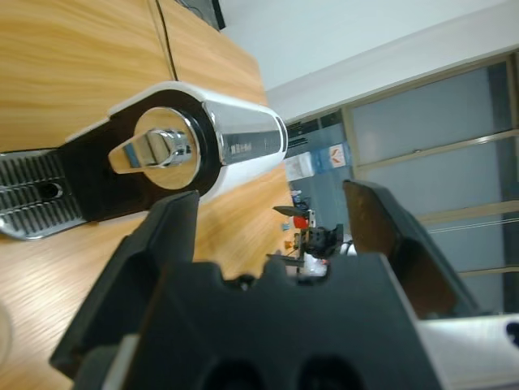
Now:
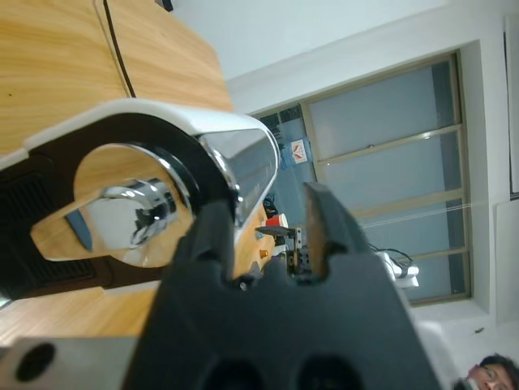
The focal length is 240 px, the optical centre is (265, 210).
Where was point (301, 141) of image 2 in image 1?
[340, 146]
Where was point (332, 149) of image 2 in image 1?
[373, 153]
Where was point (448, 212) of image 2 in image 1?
[503, 224]
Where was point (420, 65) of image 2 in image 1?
[474, 66]
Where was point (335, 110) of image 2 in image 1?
[378, 115]
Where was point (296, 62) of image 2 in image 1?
[338, 68]
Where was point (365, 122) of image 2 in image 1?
[411, 126]
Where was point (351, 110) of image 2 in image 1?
[396, 114]
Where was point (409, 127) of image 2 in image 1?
[461, 132]
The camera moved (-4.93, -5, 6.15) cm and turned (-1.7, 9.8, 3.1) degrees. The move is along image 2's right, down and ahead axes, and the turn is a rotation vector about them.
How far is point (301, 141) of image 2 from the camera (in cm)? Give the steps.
In image 1: (340, 146)
Lens distortion: small
Corrected for the turn = (340, 146) rotated by (1.7, -9.8, -3.1) degrees = (294, 138)
Shift in x = 294 - 301 = -7 px, too small to triangulate
Depth ≈ 204.0 cm
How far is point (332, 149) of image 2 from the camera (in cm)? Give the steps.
In image 1: (373, 153)
Lens distortion: small
Corrected for the turn = (373, 153) rotated by (1.7, -9.8, -3.1) degrees = (324, 145)
Shift in x = 324 - 332 = -8 px, too small to triangulate
Depth ≈ 214.6 cm
